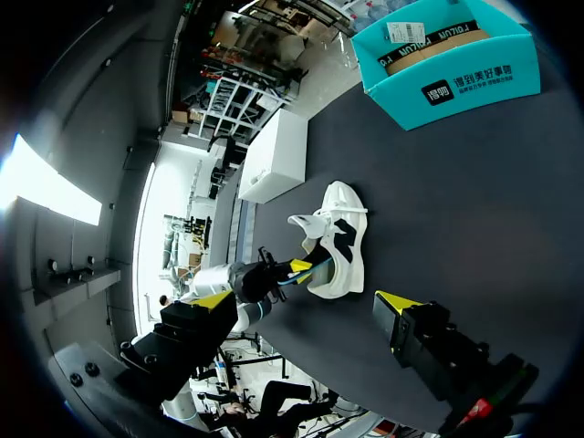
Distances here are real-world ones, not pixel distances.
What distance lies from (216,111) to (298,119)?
3676mm

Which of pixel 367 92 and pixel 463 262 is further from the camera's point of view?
pixel 367 92

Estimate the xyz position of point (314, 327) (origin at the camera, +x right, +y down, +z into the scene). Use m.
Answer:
(0.026, 0.311, 0.523)

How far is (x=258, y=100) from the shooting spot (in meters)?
2.982

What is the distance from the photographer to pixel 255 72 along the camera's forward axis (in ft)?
8.116

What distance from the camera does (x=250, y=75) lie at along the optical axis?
250.0 centimetres

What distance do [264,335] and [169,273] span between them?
1.027 m

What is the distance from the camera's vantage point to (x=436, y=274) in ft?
0.923

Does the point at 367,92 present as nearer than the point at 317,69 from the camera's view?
Yes

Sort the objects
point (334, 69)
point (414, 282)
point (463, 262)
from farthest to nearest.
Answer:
1. point (334, 69)
2. point (414, 282)
3. point (463, 262)

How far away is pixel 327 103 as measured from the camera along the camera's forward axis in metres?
2.083

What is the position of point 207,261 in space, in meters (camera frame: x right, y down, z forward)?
(-2.220, 0.835, 3.889)

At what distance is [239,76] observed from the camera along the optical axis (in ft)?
7.836

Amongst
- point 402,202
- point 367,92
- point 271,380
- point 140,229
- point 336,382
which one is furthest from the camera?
point 140,229

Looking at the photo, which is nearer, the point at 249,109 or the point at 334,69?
the point at 334,69

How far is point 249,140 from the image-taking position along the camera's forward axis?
13.758 feet

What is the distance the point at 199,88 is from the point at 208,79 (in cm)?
24.1

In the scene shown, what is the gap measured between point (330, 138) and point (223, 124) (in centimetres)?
441.2

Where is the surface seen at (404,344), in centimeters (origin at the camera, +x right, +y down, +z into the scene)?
(4.4, 5.3, 6.5)

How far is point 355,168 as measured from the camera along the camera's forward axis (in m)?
0.494

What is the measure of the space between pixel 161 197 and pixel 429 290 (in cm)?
504.3

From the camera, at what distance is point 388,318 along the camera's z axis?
8.3 cm

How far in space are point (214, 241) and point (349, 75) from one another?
2654mm
